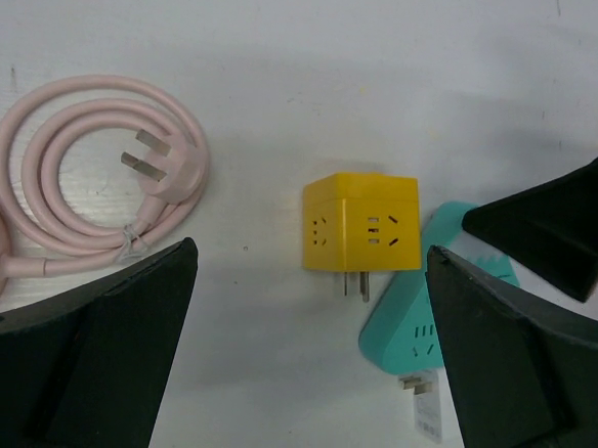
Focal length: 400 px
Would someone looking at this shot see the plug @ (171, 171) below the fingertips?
no
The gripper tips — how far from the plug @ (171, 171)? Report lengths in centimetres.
10.8 cm
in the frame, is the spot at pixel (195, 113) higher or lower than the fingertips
higher
